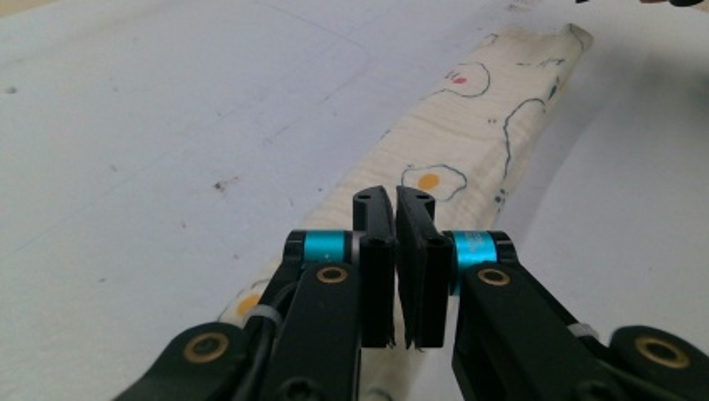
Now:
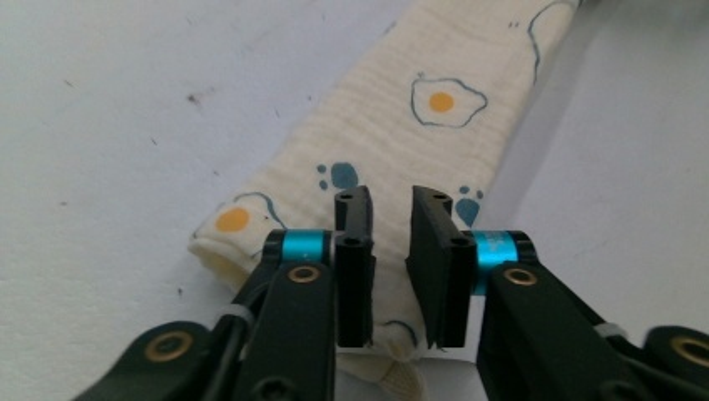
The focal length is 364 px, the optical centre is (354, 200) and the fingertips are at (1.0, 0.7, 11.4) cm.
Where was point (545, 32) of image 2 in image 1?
[518, 131]
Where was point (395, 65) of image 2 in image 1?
[386, 162]
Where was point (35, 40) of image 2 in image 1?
[90, 129]
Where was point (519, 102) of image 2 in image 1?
[490, 191]
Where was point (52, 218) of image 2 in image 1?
[92, 293]
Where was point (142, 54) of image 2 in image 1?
[178, 143]
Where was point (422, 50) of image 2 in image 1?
[410, 148]
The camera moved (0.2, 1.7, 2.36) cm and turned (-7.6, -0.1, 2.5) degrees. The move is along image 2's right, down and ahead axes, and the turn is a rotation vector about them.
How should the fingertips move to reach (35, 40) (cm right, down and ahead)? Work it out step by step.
In image 1: (90, 129)
Lens distortion: small
Corrected for the turn = (90, 129) rotated by (7.6, 0.1, -2.5) degrees = (78, 90)
Parallax in y = 90 - 40 = 50 px
Pixels from centre = 90 - 200 = -110 px
Depth = (focal length · move down - pixels from centre · move ahead) / parallax = (364 · 1.7 - (-110) · 2.36) / 50 = (618.8 - (-259.6)) / 50 = 878.4 / 50 = 17.6 cm
Right of the camera ≈ -15.6 cm
Down from the camera ≈ -7.8 cm
Offset = (right, down, depth) - fingertips = (-15.6, -7.8, 17.6) - (1.0, 0.7, 11.4) = (-16.6, -8.5, 6.2) cm
Would the fingertips close on that exact spot? no
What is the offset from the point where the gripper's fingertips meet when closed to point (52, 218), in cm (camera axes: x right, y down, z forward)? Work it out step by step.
In image 1: (92, 293)
Lens distortion: small
Corrected for the turn = (92, 293) rotated by (7.6, 0.1, -2.5) degrees = (103, 254)
Parallax in x = 103 - 52 = 51 px
Pixels from centre = 103 - 354 = -251 px
Depth = (focal length · move right - pixels from centre · move ahead) / parallax = (364 · 0.2 - (-251) · 2.36) / 51 = (72.8 - (-592.36)) / 51 = 665.16 / 51 = 13.0 cm
Right of the camera = (x - centre x) · depth / focal length = (52 - 354) · 13.0 / 364 = -10.8 cm
Down from the camera = (y - centre y) · depth / focal length = (218 - 200) · 13.0 / 364 = 0.6 cm
Offset = (right, down, depth) - fingertips = (-10.8, 0.6, 13.0) - (1.0, 0.7, 11.4) = (-11.8, -0.1, 1.6) cm
Would the fingertips close on that exact spot? no
